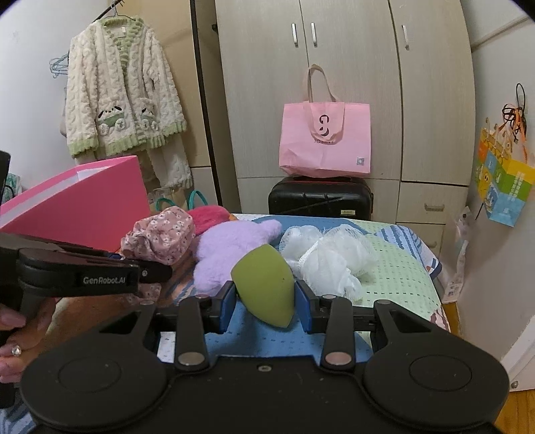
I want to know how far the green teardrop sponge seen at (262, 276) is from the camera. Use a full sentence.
Measured from the camera, the green teardrop sponge seen at (262, 276) is 13.7 cm away.
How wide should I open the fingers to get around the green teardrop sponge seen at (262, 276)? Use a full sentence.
For the green teardrop sponge seen at (262, 276), the width is 3.3 cm.
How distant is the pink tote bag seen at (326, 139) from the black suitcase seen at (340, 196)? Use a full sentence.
The black suitcase seen at (340, 196) and the pink tote bag seen at (326, 139) are 20.2 cm apart.
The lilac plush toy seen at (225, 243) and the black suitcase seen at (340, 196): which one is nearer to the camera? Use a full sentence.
From the camera's viewpoint, the closer of the lilac plush toy seen at (225, 243) and the black suitcase seen at (340, 196) is the lilac plush toy.
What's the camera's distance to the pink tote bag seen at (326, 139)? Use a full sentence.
The pink tote bag seen at (326, 139) is at a depth of 77.7 cm.
